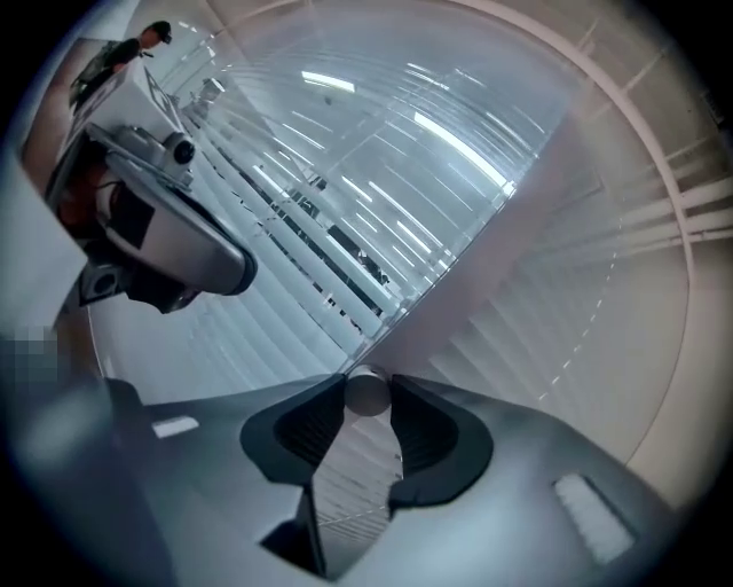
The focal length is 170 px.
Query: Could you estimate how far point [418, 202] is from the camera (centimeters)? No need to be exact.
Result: 14cm.
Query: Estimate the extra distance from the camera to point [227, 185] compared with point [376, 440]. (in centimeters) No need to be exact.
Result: Roughly 4cm.
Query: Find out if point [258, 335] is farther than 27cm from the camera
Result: nope
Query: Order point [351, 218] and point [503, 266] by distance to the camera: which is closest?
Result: That's point [503, 266].
